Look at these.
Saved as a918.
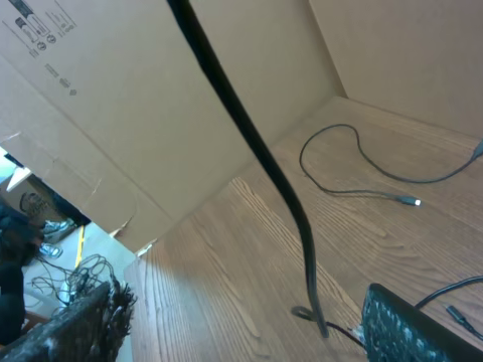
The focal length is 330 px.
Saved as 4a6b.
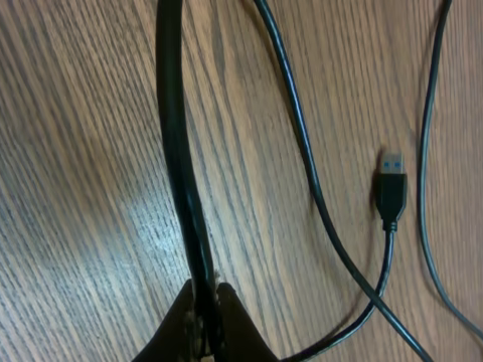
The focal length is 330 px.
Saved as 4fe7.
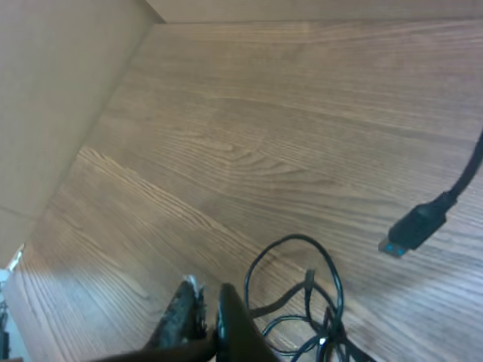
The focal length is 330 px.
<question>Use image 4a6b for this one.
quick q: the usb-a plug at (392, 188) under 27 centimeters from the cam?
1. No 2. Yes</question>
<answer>2. Yes</answer>
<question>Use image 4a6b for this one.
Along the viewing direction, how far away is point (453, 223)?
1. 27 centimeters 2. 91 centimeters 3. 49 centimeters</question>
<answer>1. 27 centimeters</answer>
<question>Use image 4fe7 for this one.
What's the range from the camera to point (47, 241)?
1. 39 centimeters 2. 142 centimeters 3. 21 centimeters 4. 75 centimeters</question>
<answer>4. 75 centimeters</answer>
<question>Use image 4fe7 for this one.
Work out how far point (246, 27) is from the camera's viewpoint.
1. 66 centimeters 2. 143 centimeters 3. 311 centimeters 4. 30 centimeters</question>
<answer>1. 66 centimeters</answer>
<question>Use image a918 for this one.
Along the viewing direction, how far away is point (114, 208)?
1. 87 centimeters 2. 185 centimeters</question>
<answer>1. 87 centimeters</answer>
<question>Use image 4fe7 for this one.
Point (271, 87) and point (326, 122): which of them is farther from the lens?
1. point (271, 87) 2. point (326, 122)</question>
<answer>1. point (271, 87)</answer>
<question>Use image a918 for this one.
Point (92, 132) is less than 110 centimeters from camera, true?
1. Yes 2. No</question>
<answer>1. Yes</answer>
